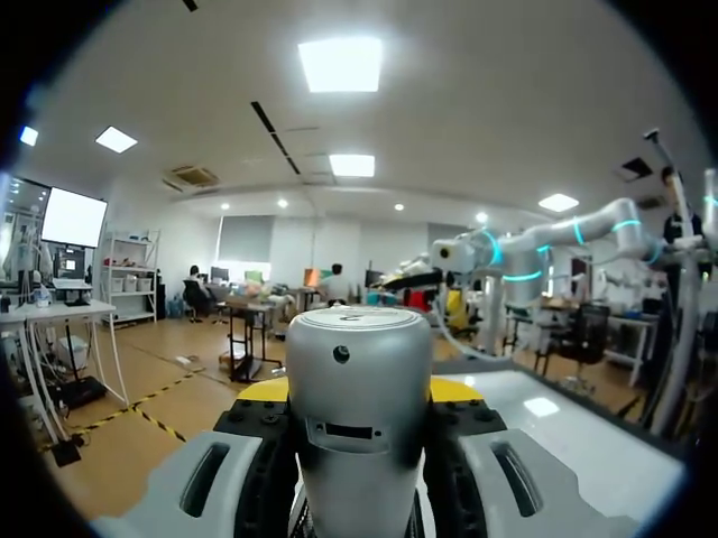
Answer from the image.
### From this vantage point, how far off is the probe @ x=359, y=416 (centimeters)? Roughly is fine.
Maybe 7 centimeters.

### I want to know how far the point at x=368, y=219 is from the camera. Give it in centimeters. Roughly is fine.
Close to 508 centimeters.

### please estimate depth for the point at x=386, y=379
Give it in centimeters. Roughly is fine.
Close to 7 centimeters.

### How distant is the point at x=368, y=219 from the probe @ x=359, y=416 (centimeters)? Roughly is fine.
About 519 centimeters, straight-line.

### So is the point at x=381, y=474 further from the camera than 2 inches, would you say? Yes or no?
yes

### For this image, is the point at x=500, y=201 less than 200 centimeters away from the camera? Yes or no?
no

